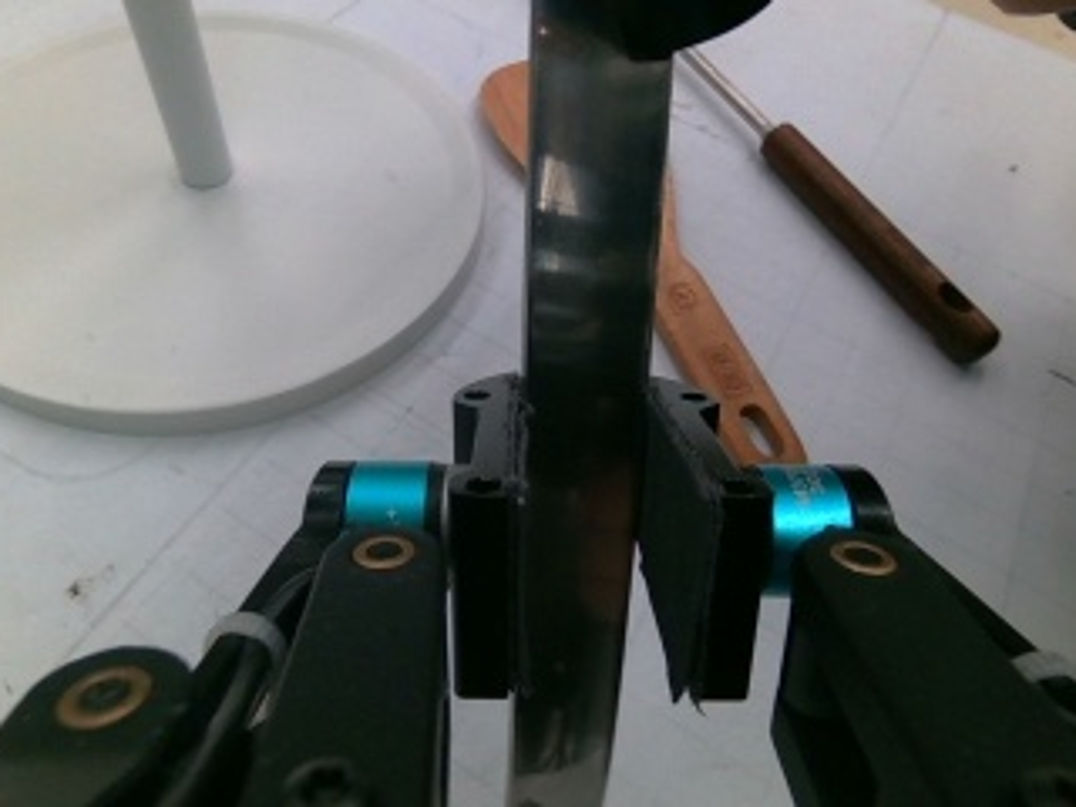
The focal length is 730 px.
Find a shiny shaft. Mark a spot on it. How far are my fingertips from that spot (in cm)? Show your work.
Where the fingertips would meet: pixel (570, 451), depth ≈ 11.4 cm
Shiny shaft: pixel (600, 92), depth ≈ 7.4 cm
Forward = object depth − fingertip depth = 7.4 − 11.4 = -4.0 cm
Right of the fingertips ≈ 0.0 cm
Down from the fingertips ≈ -3.9 cm
Total distance = √(forward² + right² + down²) = √((-4.0)² + 0.0² + (-3.9)²) = 5.6 cm
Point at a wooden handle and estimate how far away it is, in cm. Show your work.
Pixel: (902, 267)
Edges: (767, 137), (983, 353)
Apparent span = √((983 − 767)² + (353 − 137)²) = 305 px
Real span ≈ 12.4 cm
Depth = focal length × real span ÷ apparent span = 730 × 12.4 ÷ 305 = 29.7 cm
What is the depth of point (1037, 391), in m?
0.272
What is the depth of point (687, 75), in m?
0.351
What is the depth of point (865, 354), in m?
0.272
